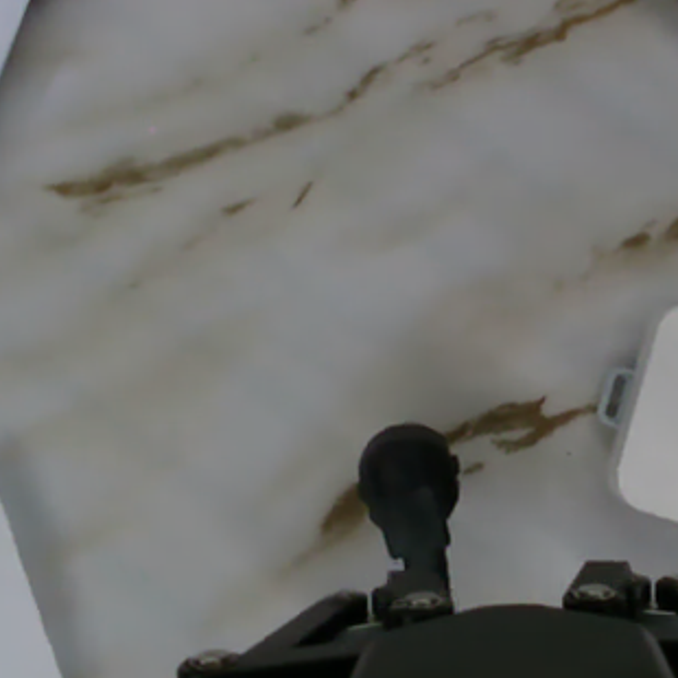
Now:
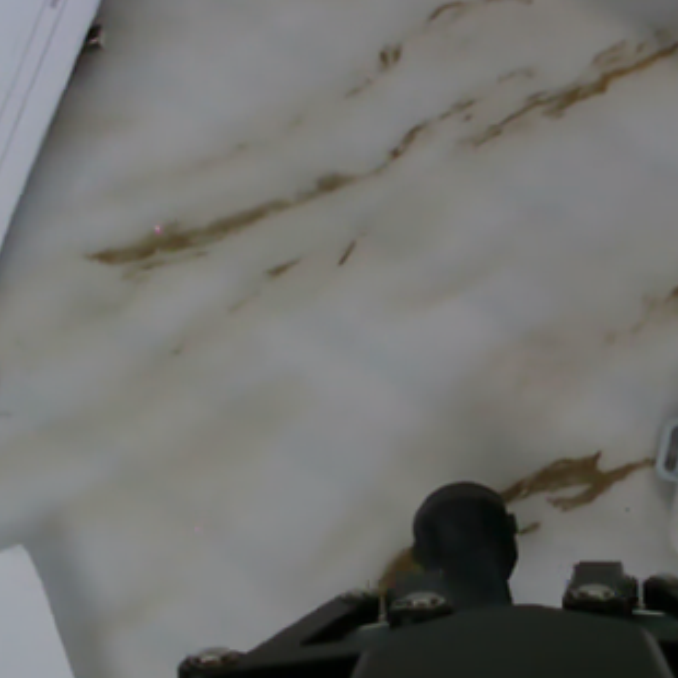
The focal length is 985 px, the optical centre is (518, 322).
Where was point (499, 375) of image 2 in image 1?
[449, 319]
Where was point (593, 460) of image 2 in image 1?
[538, 405]
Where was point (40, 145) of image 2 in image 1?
out of view
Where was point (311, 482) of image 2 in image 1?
[263, 417]
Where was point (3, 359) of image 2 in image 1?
out of view
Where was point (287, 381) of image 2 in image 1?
[241, 319]
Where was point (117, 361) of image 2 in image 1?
[74, 294]
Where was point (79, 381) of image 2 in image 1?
[38, 312]
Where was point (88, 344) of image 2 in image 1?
[46, 276]
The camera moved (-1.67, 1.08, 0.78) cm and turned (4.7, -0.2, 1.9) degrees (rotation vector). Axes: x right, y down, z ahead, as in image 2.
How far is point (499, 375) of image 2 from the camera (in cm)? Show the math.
In image 1: (449, 319)
Lens distortion: small
Corrected for the turn = (449, 319) rotated by (-4.7, 0.2, -1.9) degrees = (454, 402)
Shift in x = 454 - 499 = -45 px
Pixels from centre = 454 - 518 = -64 px
Depth = (focal length * move right - pixels from centre * move ahead) / shift = (985 * (-1.67) - (-64) * 0.78) / (-45) = (-1644.95 - (-49.92)) / (-45) = -1595.03 / (-45) = 35.4 cm
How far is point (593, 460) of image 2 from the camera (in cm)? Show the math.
In image 1: (538, 405)
Lens distortion: small
Corrected for the turn = (538, 405) rotated by (-4.7, 0.2, -1.9) degrees = (546, 486)
Shift in x = 546 - 593 = -47 px
Pixels from centre = 546 - 518 = 28 px
Depth = (focal length * move right - pixels from centre * move ahead) / shift = (985 * (-1.67) - 28 * 0.78) / (-47) = (-1644.95 - 21.84) / (-47) = -1666.79 / (-47) = 35.5 cm
